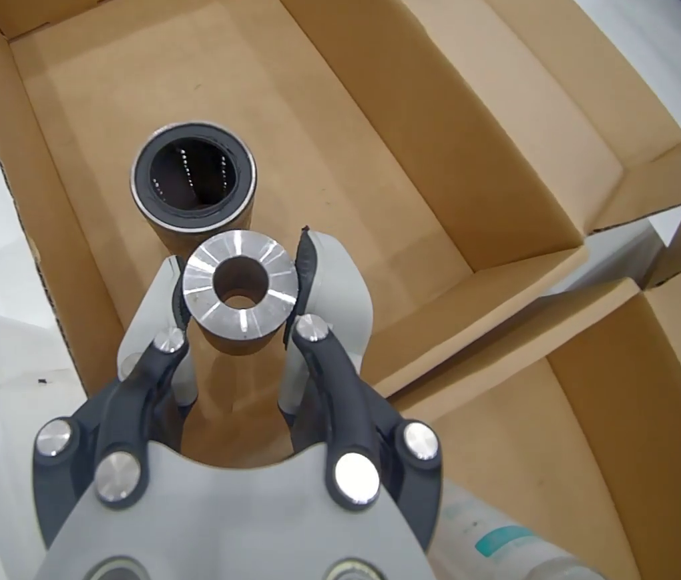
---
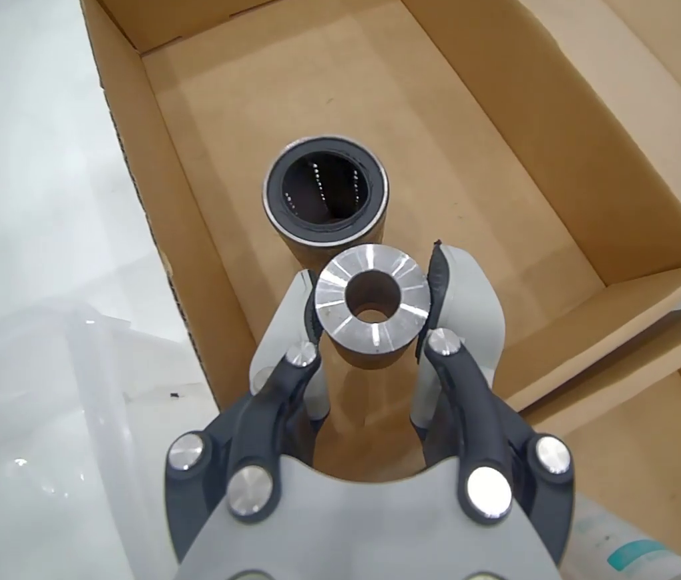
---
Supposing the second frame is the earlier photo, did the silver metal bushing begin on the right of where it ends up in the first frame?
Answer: yes
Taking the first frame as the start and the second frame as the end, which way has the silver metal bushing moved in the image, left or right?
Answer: right
